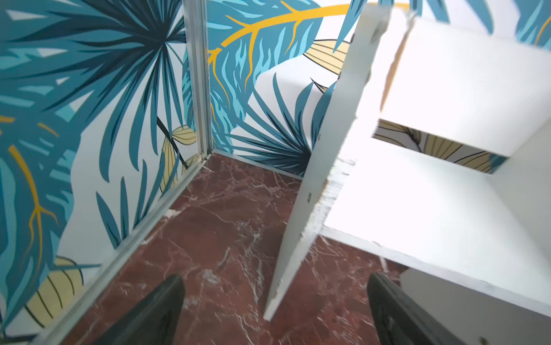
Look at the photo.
The estimated depth of the spot at pixel (305, 54) from the camera is 16 inches.
Seen from the camera, the spot at pixel (236, 132) lies further off than the spot at pixel (249, 206) by about 4 inches.
The spot at pixel (249, 206) and the spot at pixel (498, 333) sit about 16 inches from each other.
Measured point to point, the spot at pixel (305, 54) and the spot at pixel (236, 132) are 10 inches apart.
From the lens, the spot at pixel (498, 333) is about 8 inches away.
Between the spot at pixel (57, 188) and the spot at pixel (181, 209), the one that lies farther from the camera is the spot at pixel (181, 209).
